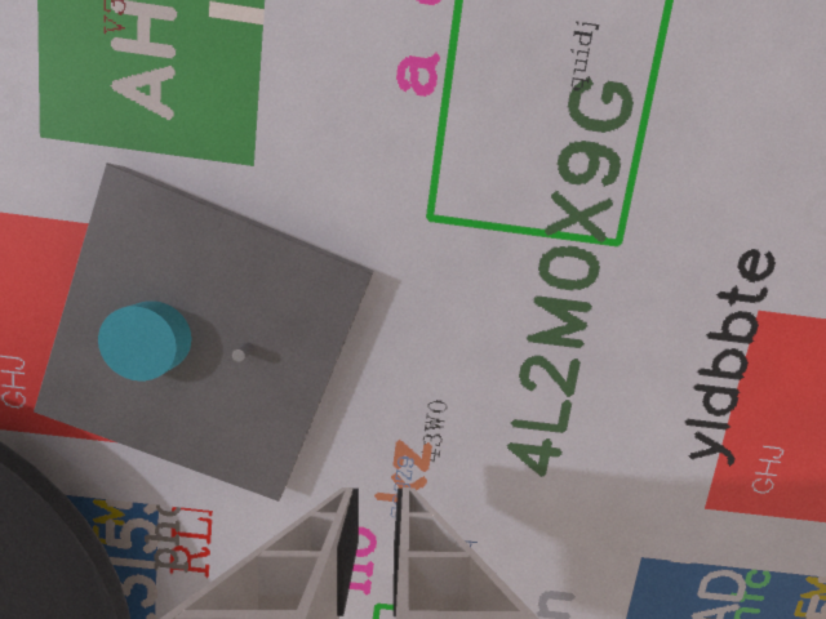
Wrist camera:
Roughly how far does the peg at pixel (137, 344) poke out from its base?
1.2 cm

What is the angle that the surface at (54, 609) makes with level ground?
0 degrees

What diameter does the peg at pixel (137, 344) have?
2.7 cm

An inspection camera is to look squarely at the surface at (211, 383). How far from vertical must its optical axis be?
0 degrees

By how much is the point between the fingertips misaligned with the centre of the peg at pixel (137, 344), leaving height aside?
9.9 cm

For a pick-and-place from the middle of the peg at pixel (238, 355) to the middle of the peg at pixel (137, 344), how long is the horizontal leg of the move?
3.5 cm

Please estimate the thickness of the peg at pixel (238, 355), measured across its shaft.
0.5 cm

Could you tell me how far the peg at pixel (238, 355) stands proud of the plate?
1.0 cm

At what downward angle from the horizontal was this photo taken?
79 degrees

